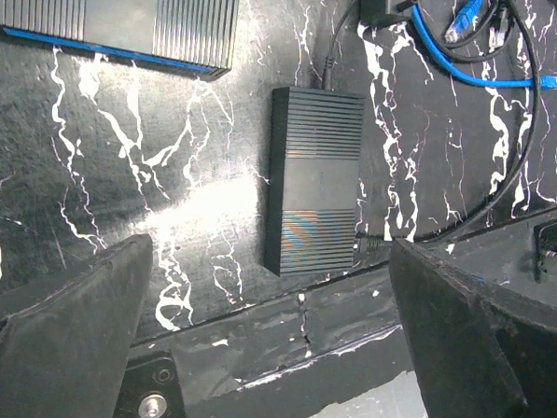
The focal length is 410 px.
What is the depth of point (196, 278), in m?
0.302
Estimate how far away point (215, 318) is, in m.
0.318
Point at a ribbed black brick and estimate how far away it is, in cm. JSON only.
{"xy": [314, 180], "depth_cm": 30.0}
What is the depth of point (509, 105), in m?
0.410
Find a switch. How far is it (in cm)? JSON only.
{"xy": [111, 12], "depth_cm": 23.2}
